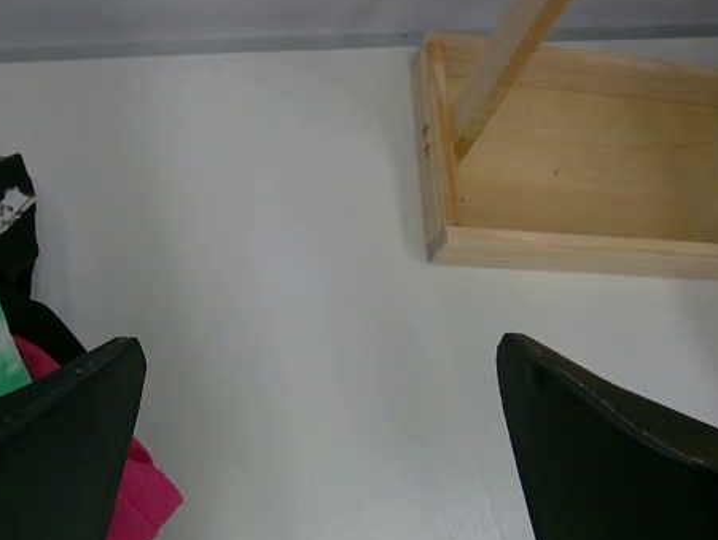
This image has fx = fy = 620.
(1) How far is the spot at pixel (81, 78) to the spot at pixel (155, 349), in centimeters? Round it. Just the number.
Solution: 28
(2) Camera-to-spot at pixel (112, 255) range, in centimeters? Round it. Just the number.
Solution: 52
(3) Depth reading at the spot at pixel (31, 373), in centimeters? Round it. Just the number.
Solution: 32
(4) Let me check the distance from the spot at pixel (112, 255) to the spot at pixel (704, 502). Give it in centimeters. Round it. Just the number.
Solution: 51
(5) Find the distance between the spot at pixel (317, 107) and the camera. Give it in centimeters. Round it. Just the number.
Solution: 63
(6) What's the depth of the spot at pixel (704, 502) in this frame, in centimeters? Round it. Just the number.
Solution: 7
